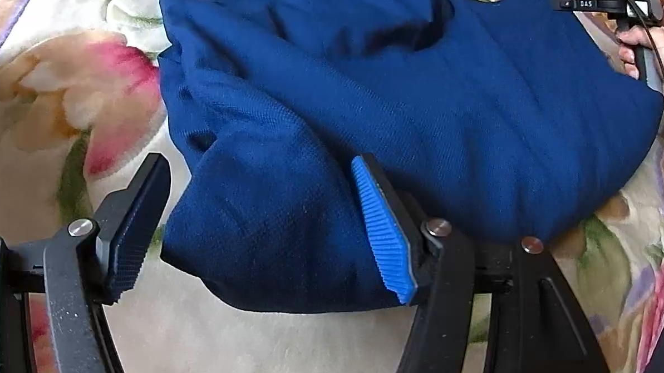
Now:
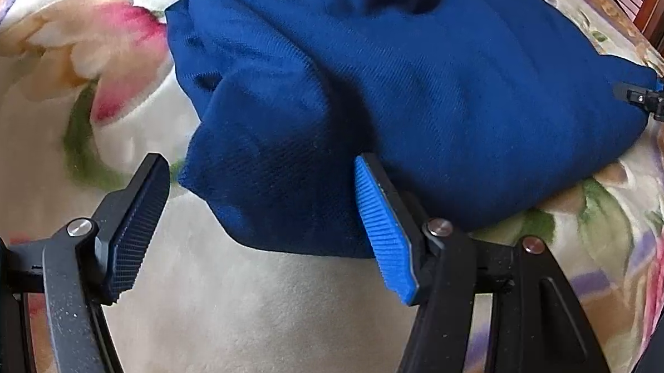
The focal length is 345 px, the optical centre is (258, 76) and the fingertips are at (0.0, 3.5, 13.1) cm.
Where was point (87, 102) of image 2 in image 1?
[79, 155]
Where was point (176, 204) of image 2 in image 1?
[167, 267]
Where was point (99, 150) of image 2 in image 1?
[92, 207]
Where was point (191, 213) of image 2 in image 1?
[183, 276]
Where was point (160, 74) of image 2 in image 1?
[153, 125]
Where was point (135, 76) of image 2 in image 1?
[128, 128]
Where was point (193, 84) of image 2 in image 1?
[186, 142]
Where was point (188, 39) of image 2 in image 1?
[182, 90]
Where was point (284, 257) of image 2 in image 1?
[277, 319]
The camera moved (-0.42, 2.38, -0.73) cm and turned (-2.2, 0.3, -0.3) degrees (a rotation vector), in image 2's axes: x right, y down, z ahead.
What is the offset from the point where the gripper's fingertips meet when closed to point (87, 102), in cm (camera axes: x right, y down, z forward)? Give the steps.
Same point in image 1: (79, 155)
Lens distortion: too large to triangulate
Depth by eye ≈ 18.9 cm
Right of the camera ≈ -10.3 cm
Down from the camera ≈ 1.6 cm
From the fingertips = (right, down, depth) − fingertips = (-10.3, 1.6, 18.9) − (0.0, 3.5, 13.1) = (-10.3, -1.9, 5.8) cm
Between the fingers? no
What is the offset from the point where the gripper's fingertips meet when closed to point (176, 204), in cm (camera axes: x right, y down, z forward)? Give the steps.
Same point in image 1: (167, 267)
Lens distortion: too large to triangulate
Depth by eye ≈ 15.1 cm
Right of the camera ≈ -3.9 cm
Down from the camera ≈ 6.0 cm
From the fingertips = (right, down, depth) − fingertips = (-3.9, 6.0, 15.1) − (0.0, 3.5, 13.1) = (-3.9, 2.5, 2.0) cm
Between the fingers? no
